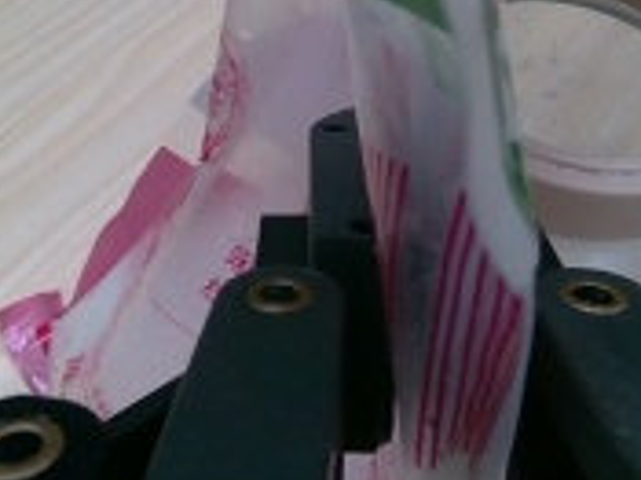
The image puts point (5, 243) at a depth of two hundred forty-six millimetres.
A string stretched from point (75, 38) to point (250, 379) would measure two hundred sixty millimetres.
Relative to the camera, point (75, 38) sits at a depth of two hundred ninety-six millimetres.
